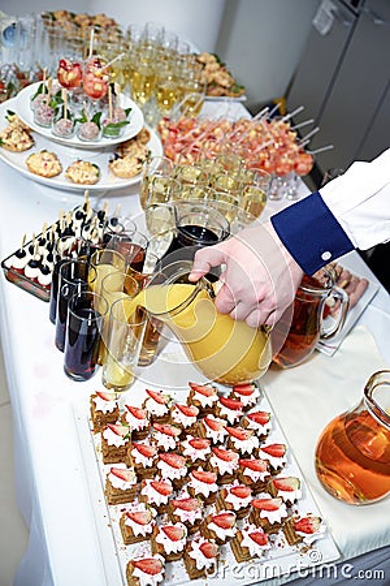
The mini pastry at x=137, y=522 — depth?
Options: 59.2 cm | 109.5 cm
109.5 cm
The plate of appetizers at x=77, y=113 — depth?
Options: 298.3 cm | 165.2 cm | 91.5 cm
165.2 cm
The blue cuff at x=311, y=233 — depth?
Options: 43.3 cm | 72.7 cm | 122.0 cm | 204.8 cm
122.0 cm
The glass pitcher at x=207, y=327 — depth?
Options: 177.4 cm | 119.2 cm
119.2 cm
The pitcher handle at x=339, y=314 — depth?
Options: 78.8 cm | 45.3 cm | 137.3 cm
137.3 cm
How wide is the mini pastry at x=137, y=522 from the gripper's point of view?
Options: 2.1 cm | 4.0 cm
4.0 cm
